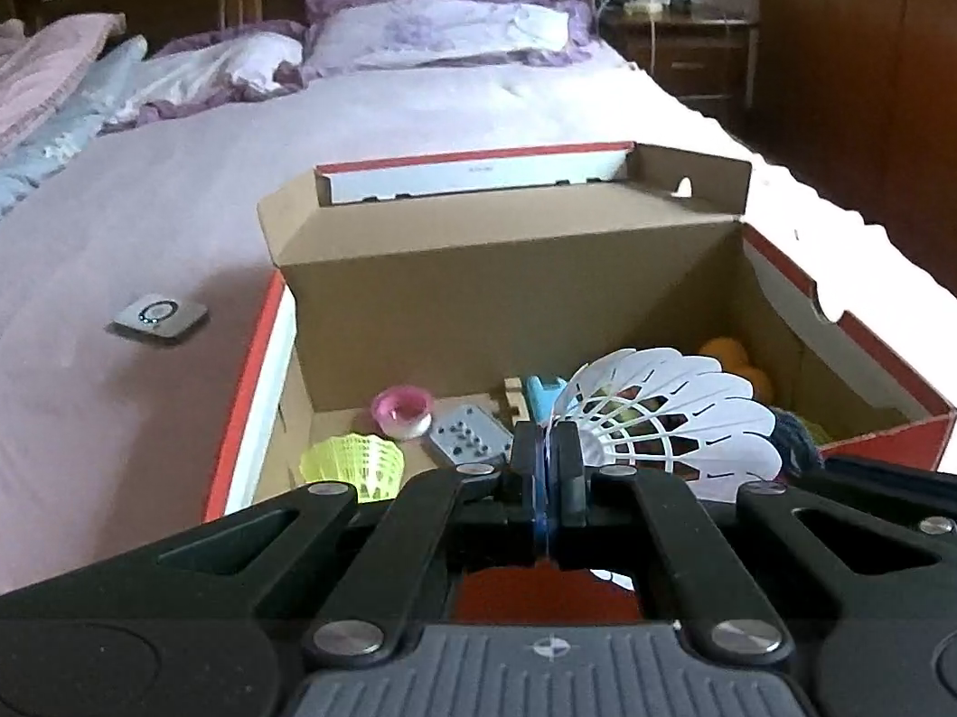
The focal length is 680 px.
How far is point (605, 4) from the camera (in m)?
1.925
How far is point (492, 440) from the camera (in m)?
0.430
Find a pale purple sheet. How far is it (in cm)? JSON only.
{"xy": [85, 292], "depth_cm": 64.4}
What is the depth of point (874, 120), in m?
1.644
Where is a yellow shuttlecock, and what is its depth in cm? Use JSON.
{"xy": [356, 463], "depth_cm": 35.8}
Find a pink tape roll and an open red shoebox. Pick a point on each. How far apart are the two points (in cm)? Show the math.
Pink tape roll: pixel (403, 409), depth ≈ 47.1 cm
Open red shoebox: pixel (880, 373), depth ≈ 32.5 cm
Difference in the image plane ≈ 28.2 cm
Depth difference = 47.1 - 32.5 = 14.6 cm
Straight-line distance = √(difference in the image plane² + depth difference²) = √(28.2² + 14.6²) = 31.8 cm
